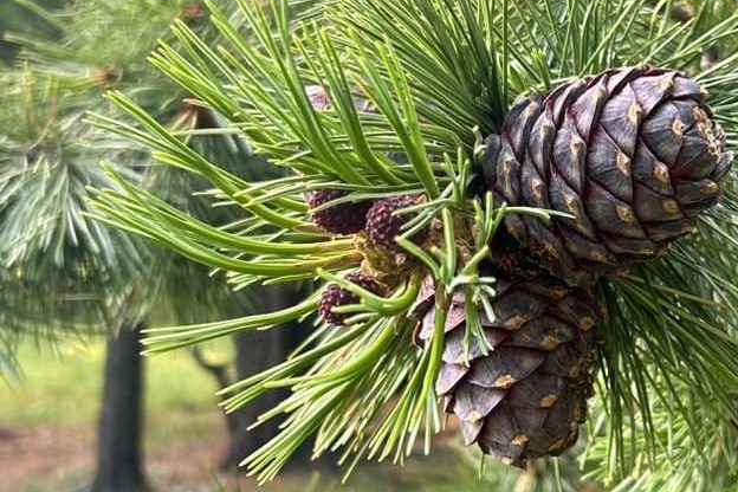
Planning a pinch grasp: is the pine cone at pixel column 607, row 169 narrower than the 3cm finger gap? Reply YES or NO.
NO
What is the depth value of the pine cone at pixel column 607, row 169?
53.2cm
